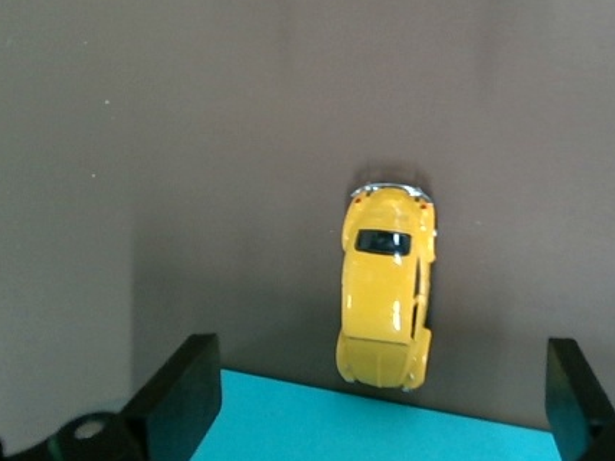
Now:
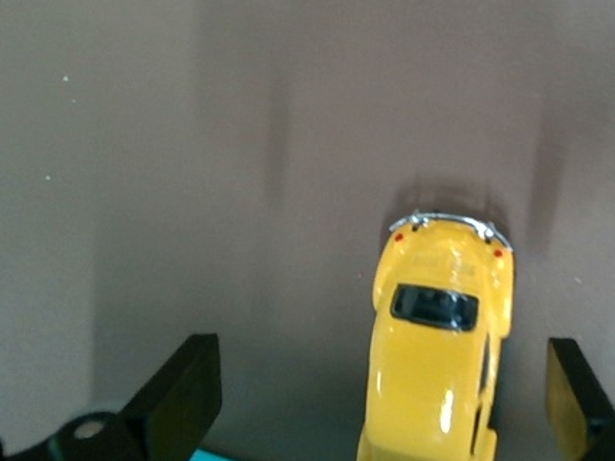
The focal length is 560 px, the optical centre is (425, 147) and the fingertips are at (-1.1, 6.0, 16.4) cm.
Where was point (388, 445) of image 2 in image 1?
[357, 334]
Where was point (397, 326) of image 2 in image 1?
[359, 258]
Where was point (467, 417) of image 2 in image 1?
[407, 311]
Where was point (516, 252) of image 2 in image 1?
[437, 206]
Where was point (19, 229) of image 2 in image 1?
[71, 216]
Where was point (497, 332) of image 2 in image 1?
[425, 257]
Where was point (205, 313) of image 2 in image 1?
[218, 267]
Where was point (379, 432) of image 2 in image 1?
[351, 328]
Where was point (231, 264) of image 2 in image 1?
[237, 229]
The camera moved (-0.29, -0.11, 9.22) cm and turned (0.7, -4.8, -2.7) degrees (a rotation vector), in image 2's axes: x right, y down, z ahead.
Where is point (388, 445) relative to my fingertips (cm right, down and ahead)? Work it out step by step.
In image 1: (357, 334)
Lens distortion: small
Corrected for the turn = (357, 334) rotated by (-0.7, 4.8, 2.7) degrees = (395, 338)
Disparity in y = 338 - 445 = -107 px
Pixels from centre = 338 - 147 = 191 px
Depth = (focal length · move down - pixels from centre · move ahead) / disparity = (560 · (-0.11) - 191 · 9.22) / (-107) = (-61.6 - 1761.02) / (-107) = -1822.62 / (-107) = 17.0 cm
Right of the camera = (x - centre x) · depth / focal length = (388 - 425) · 17.0 / 560 = -1.1 cm
Down from the camera = (y - centre y) · depth / focal length = (445 - 147) · 17.0 / 560 = 9.0 cm
From the fingertips = (right, down, depth) - fingertips = (-1.1, 9.0, 17.0) - (-1.1, 6.0, 16.4) = (0.0, 3.0, 0.6) cm
Between the fingers? no
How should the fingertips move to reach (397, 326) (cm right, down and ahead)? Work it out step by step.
In image 1: (359, 258)
Lens distortion: small
Corrected for the turn = (359, 258) rotated by (-0.7, 4.8, 2.7) degrees = (401, 262)
Disparity in y = 262 - 326 = -64 px
Pixels from centre = 262 - 147 = 115 px
Depth = (focal length · move down - pixels from centre · move ahead) / disparity = (560 · (-0.11) - 115 · 9.22) / (-64) = (-61.6 - 1060.3) / (-64) = -1121.9 / (-64) = 17.5 cm
Right of the camera = (x - centre x) · depth / focal length = (397 - 425) · 17.5 / 560 = -0.9 cm
Down from the camera = (y - centre y) · depth / focal length = (326 - 147) · 17.5 / 560 = 5.6 cm
From the fingertips = (right, down, depth) - fingertips = (-0.9, 5.6, 17.5) - (-1.1, 6.0, 16.4) = (0.2, -0.4, 1.1) cm
Between the fingers? maybe
